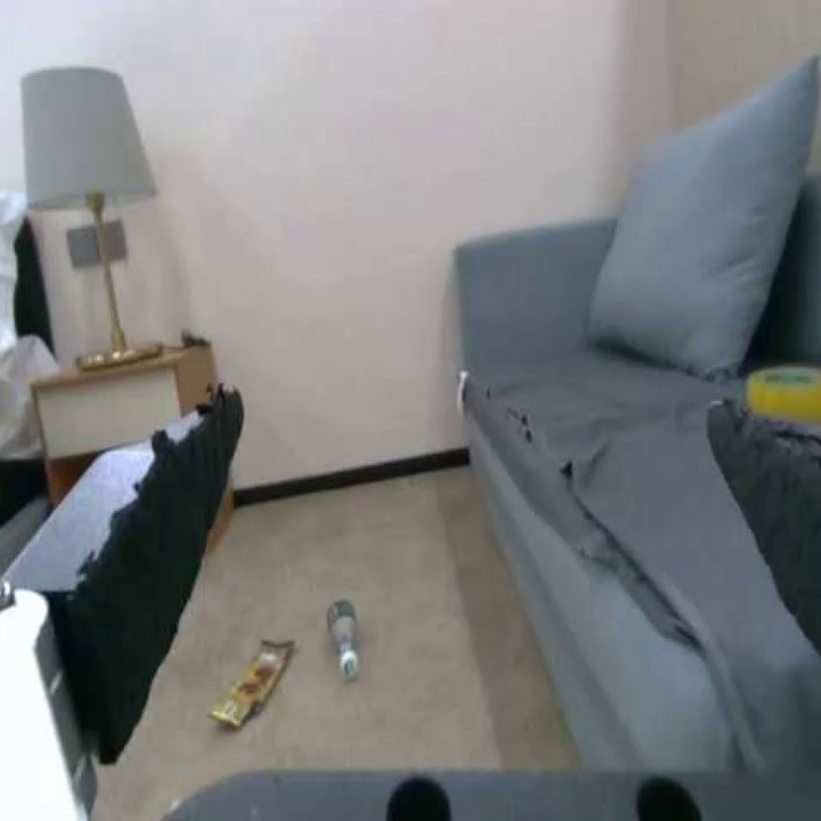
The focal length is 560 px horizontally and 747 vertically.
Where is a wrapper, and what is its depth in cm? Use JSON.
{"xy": [253, 682], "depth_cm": 105.5}
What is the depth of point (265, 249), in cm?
182.3
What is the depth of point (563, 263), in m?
1.717
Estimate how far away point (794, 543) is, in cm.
9.6
